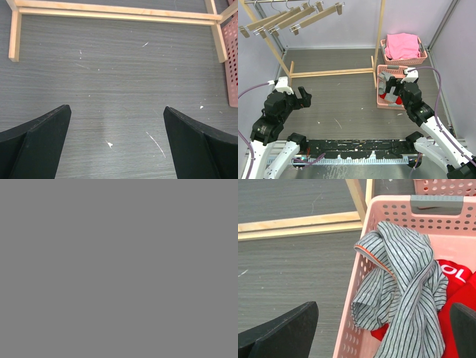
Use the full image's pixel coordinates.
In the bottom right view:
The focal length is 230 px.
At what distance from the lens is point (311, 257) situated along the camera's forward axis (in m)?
0.458

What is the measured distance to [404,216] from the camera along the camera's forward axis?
385 millimetres

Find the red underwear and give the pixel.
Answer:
(465, 301)

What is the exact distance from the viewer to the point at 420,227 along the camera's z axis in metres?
0.398

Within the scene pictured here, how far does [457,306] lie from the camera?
0.434 ft

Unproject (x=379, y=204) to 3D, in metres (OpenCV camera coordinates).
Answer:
(0.037, -0.103, 0.374)

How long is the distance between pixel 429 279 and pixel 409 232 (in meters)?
0.079

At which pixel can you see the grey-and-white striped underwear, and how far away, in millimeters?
(406,304), 255 millimeters

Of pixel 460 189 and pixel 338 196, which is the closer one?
pixel 460 189

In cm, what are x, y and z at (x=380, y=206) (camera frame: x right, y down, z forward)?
(4.0, -10.0, 37.8)

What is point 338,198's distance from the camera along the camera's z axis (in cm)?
51.2

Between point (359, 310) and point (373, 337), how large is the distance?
0.224ft

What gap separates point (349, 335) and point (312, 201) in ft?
1.092

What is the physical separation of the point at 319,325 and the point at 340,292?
6.6 cm

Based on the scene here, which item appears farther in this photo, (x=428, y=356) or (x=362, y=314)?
(x=362, y=314)

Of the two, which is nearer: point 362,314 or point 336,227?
point 362,314

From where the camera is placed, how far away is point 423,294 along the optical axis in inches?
11.06

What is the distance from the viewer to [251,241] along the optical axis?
516 millimetres

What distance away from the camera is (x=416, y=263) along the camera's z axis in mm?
271
